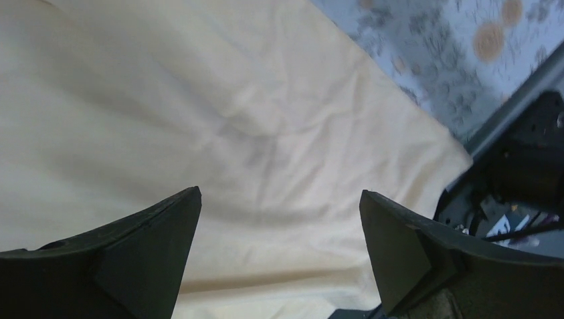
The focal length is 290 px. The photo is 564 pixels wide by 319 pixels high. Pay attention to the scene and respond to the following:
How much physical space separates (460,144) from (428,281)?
0.258 metres

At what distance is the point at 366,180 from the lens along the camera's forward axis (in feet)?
0.858

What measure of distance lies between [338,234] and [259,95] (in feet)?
0.463

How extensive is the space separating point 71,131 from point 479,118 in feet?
1.174

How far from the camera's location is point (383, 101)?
0.826ft

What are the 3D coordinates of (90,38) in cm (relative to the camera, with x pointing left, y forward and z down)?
(12.3, 18.4, -7.8)

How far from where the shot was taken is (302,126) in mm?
235

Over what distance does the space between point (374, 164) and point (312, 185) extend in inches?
2.45

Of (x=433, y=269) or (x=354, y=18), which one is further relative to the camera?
(x=354, y=18)

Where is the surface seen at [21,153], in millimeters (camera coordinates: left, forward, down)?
(165, 181, -4)

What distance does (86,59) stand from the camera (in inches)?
7.29

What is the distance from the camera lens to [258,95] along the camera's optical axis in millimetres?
221

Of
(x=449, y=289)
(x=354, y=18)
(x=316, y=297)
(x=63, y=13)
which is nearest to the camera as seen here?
(x=449, y=289)

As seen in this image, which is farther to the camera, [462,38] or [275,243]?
[462,38]

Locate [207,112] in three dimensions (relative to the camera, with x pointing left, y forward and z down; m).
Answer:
(0.055, 0.212, -0.035)

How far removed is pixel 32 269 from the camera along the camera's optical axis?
5.2cm

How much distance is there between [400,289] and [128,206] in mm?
184

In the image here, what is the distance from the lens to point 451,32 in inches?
10.52

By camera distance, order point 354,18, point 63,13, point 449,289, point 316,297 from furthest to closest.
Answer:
point 316,297 → point 354,18 → point 63,13 → point 449,289

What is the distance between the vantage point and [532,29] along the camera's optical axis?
296 mm

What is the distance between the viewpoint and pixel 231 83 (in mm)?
214

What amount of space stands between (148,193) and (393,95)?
216mm

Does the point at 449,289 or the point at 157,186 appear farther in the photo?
the point at 157,186
